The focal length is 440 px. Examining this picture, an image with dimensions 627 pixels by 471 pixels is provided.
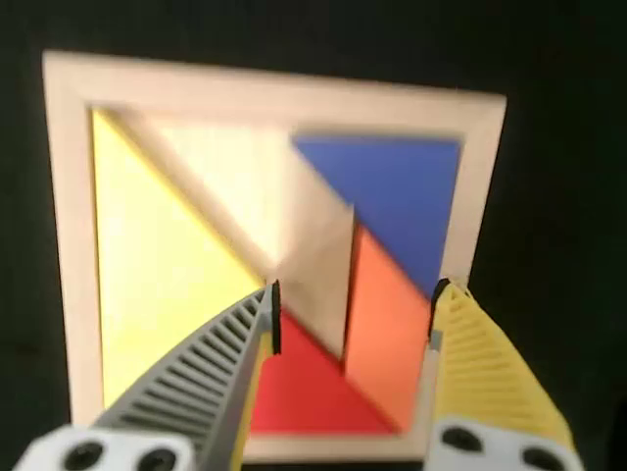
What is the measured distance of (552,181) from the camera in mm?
135

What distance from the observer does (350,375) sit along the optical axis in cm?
14.4

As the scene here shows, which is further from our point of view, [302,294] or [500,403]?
[302,294]

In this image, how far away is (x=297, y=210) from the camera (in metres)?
0.130

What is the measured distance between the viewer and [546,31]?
0.401 feet

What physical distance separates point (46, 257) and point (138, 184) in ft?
0.118

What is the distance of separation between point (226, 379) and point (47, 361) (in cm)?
8.0

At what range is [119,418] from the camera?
80 mm

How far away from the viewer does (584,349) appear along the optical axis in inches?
6.07

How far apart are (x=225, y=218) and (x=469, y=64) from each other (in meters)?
0.080

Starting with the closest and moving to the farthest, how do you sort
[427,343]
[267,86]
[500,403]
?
[500,403] → [267,86] → [427,343]

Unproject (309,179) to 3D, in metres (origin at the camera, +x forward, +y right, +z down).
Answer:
(0.128, 0.002, -0.015)

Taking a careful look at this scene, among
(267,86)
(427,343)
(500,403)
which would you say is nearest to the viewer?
(500,403)

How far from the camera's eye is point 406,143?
12.5 cm

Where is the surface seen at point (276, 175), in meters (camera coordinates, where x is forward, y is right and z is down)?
(0.127, -0.007, -0.016)

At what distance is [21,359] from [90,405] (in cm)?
2.5

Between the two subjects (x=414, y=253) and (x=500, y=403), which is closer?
(x=500, y=403)

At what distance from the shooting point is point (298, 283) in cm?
13.7

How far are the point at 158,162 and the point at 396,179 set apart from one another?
0.067 meters

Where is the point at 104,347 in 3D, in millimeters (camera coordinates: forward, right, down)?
(134, -59, 35)

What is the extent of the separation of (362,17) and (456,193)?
0.056 metres

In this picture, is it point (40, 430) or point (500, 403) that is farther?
point (40, 430)

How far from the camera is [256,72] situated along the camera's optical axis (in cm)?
11.9
